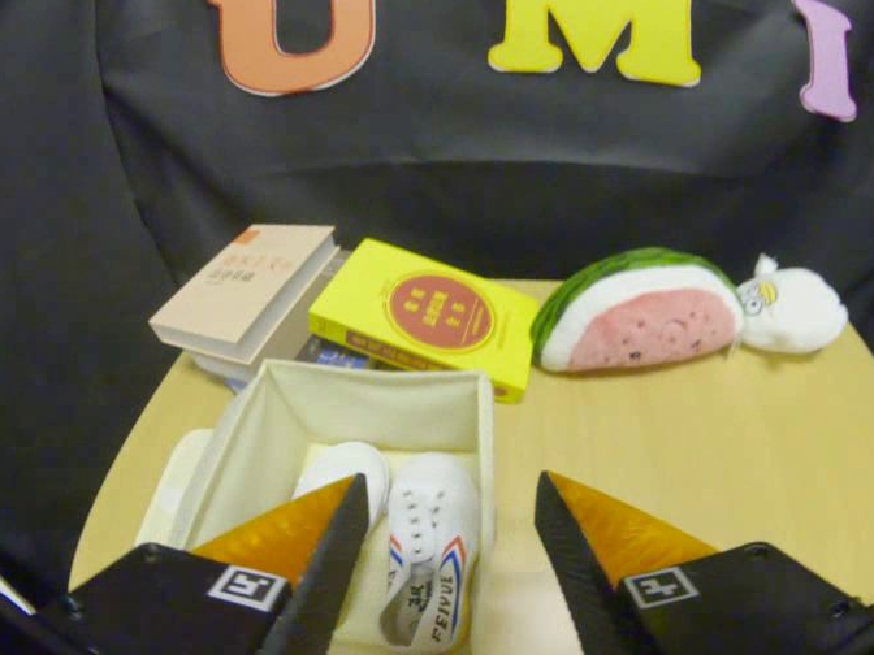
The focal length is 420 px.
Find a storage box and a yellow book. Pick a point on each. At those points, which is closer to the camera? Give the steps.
Storage box: at (304, 410), depth: about 29.9 cm
Yellow book: at (403, 308), depth: about 39.0 cm
Comparison: 29.9 < 39.0
Closer: storage box
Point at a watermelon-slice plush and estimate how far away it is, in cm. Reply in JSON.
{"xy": [645, 308], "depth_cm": 36.1}
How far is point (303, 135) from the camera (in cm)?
55.9
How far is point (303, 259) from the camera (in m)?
0.447
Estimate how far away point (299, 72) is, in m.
0.493
